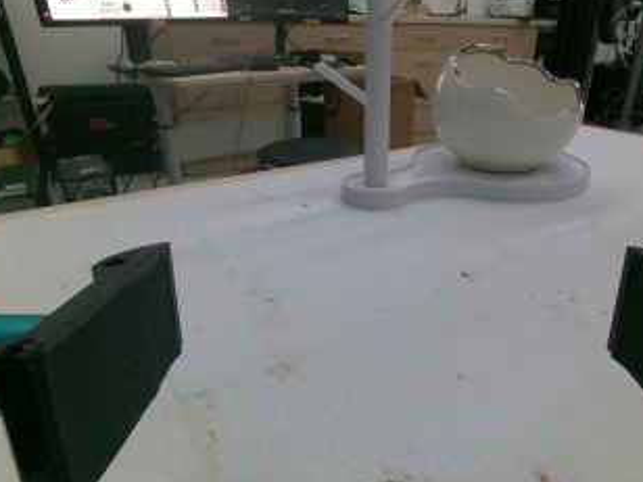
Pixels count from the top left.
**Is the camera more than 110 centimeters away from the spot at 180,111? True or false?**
true

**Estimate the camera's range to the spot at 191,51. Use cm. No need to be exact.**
roughly 224 centimeters

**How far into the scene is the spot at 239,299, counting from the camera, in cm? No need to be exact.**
roughly 25 centimeters

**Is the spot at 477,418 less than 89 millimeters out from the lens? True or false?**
false

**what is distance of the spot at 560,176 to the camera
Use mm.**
roughly 395 millimeters

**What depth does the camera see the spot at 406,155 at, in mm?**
roughly 476 millimeters

